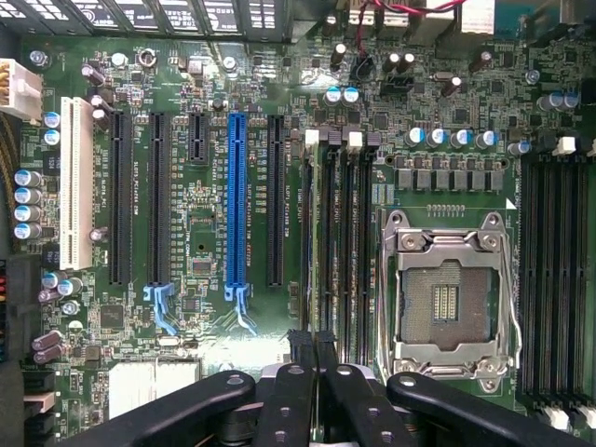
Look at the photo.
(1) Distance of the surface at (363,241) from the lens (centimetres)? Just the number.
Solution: 20.2
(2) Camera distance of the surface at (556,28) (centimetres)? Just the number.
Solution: 19.0
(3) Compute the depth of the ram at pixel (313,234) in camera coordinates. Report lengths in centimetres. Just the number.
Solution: 20.1
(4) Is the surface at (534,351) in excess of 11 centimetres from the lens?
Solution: yes
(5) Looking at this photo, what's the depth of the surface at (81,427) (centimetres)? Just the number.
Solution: 19.7
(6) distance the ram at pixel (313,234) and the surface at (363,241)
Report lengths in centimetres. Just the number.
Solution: 2.8
